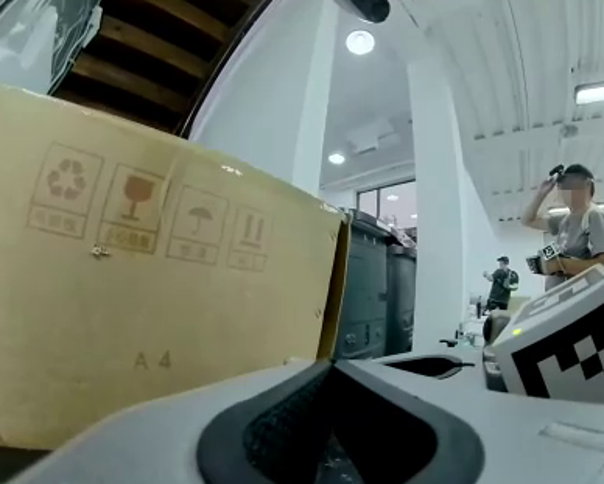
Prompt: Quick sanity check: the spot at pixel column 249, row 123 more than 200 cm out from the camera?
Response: No

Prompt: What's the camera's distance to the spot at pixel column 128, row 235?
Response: 17 cm

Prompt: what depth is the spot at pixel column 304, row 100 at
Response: 63 cm

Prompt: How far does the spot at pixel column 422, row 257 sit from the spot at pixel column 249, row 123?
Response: 102 cm

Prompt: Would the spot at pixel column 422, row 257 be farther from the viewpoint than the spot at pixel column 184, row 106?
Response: No

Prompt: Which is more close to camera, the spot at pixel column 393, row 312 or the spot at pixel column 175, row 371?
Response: The spot at pixel column 175, row 371

